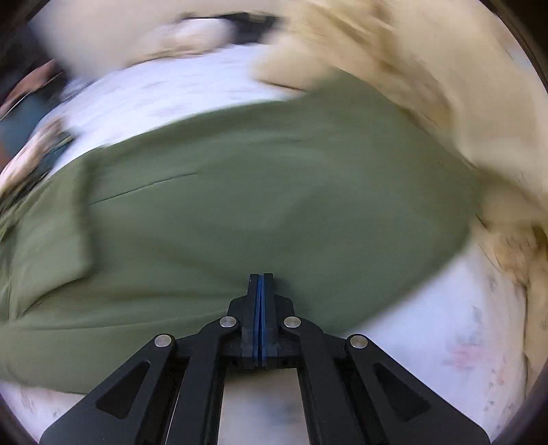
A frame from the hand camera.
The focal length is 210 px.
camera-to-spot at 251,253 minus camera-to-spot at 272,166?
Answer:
approximately -3.6 cm
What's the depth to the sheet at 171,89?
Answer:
approximately 28.7 cm
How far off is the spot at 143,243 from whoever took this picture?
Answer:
approximately 12.3 cm
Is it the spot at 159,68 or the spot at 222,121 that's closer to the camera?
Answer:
the spot at 222,121
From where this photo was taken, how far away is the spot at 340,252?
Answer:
approximately 12.3 cm
